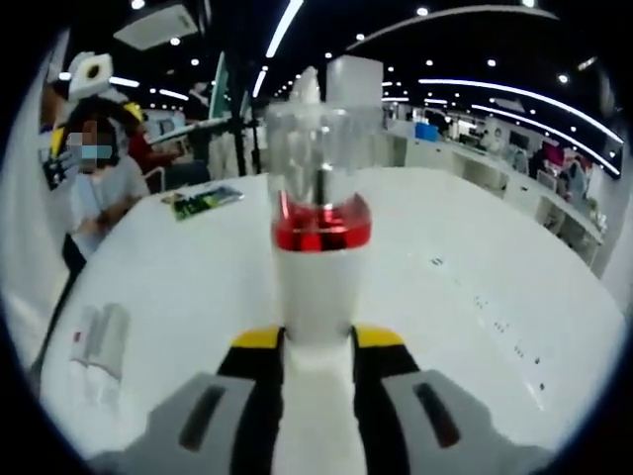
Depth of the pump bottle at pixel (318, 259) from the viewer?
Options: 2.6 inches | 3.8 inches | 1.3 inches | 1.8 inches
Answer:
2.6 inches
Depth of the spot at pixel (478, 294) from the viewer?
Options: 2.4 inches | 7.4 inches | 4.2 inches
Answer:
7.4 inches
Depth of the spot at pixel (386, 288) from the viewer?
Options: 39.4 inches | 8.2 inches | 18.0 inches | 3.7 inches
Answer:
8.2 inches
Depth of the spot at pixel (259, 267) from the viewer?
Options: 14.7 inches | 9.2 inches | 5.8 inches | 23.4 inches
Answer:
9.2 inches
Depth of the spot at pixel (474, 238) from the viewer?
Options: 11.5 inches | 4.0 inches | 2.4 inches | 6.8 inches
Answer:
11.5 inches
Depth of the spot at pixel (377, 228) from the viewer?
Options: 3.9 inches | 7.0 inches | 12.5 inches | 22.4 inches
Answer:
12.5 inches
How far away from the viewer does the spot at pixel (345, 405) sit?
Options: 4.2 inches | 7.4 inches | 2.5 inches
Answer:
4.2 inches
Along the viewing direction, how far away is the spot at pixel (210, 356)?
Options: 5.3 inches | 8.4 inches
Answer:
5.3 inches
